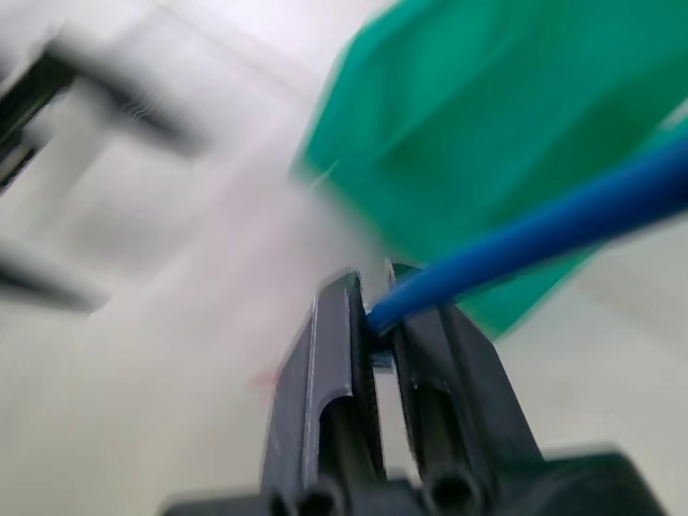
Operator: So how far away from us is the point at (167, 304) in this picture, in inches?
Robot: 7.8 inches
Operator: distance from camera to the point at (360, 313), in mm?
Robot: 79 millimeters
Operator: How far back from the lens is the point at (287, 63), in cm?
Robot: 25.0 centimeters
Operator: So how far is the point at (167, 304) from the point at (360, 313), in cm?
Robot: 14.7 centimeters
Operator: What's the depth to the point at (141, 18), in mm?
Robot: 253 millimeters
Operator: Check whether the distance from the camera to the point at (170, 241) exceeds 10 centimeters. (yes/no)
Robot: yes
